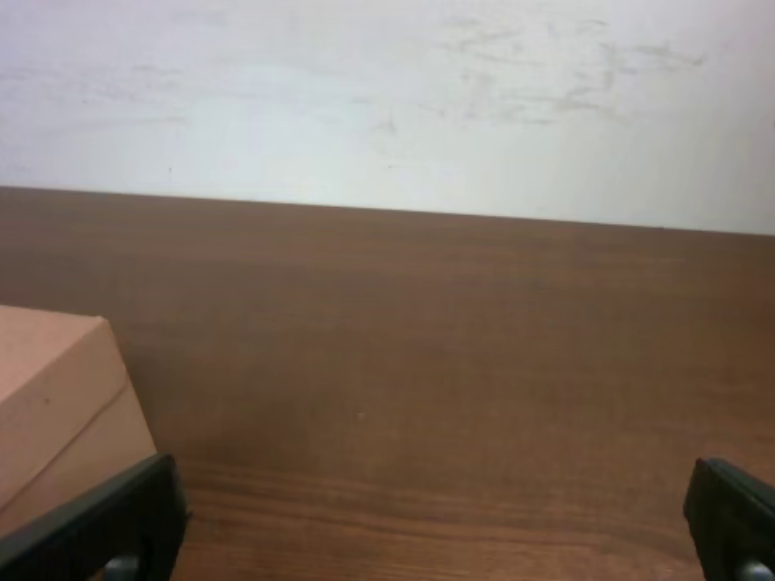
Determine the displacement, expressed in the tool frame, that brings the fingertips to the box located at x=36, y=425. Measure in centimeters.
It's 16.5 cm to the left, 6.7 cm down and 9.6 cm forward.
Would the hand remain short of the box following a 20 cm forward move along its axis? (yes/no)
No
